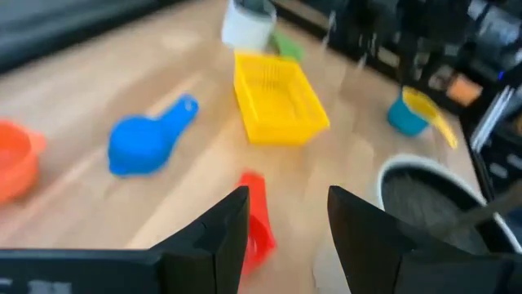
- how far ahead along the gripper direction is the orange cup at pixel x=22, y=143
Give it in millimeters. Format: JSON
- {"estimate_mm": 119}
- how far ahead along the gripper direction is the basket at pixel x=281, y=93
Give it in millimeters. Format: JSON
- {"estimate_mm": 379}
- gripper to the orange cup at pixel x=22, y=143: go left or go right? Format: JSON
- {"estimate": "left"}
